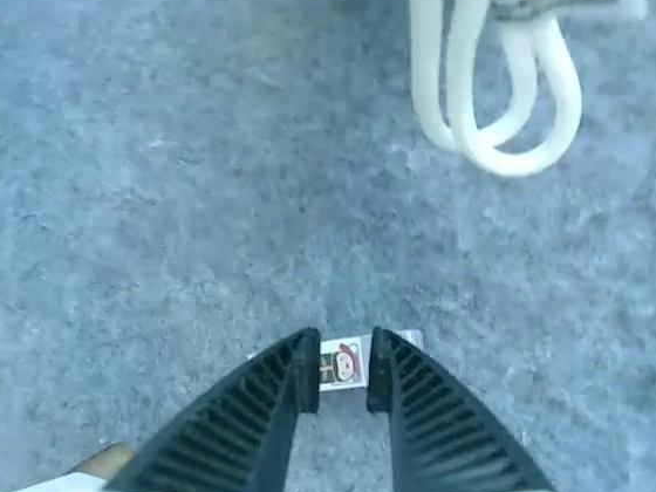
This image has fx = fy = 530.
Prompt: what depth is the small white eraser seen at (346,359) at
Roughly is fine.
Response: 17 centimetres

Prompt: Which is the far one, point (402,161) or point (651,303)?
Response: Point (402,161)

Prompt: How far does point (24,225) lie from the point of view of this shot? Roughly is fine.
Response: 26 centimetres

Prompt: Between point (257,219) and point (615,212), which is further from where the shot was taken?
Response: Point (257,219)

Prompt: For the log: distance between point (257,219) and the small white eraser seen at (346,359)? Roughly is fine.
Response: 7 centimetres

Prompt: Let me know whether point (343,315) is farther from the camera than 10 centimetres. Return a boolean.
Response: True

